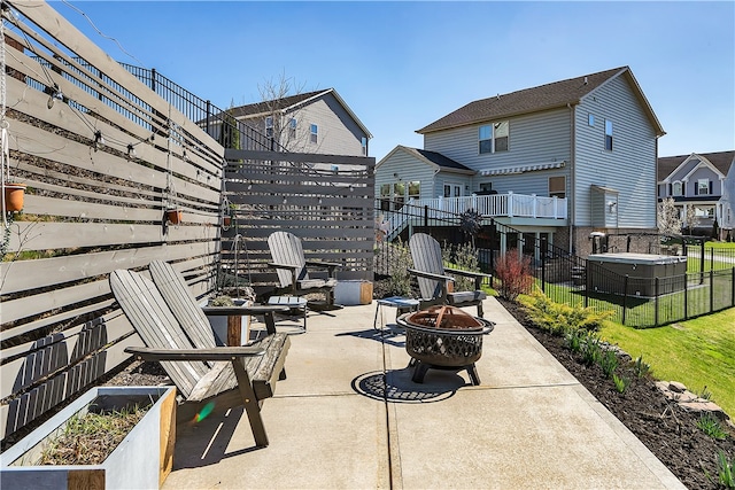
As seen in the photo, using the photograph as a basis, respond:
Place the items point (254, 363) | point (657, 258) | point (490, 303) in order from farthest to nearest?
point (657, 258) → point (490, 303) → point (254, 363)

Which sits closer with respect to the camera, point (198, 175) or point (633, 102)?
point (198, 175)

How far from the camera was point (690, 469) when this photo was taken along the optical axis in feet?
8.50

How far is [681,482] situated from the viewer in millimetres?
2404

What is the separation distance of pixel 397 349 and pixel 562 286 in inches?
362

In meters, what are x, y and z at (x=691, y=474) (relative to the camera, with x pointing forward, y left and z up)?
(2.53, -1.83, -1.30)

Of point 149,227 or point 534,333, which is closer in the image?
point 149,227

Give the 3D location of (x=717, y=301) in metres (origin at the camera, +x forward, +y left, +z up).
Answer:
(11.30, -8.83, -1.42)

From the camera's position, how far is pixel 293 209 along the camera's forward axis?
25.7ft

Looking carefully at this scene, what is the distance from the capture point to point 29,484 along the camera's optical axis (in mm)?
1591

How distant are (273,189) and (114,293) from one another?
509cm

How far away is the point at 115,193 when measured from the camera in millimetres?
3527

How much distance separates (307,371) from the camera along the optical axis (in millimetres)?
4094

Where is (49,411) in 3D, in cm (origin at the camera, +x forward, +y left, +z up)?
(273, 193, -101)

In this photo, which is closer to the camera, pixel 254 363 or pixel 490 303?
pixel 254 363

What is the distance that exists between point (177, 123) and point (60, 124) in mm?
2314

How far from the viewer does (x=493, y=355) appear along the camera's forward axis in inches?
181

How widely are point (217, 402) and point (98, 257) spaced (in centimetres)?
138

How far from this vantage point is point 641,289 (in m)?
11.6

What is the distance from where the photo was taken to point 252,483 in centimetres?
232

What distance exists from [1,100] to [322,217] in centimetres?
599

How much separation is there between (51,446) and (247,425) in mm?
1315

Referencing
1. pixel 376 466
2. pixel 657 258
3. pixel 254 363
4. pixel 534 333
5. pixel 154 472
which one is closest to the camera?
pixel 154 472
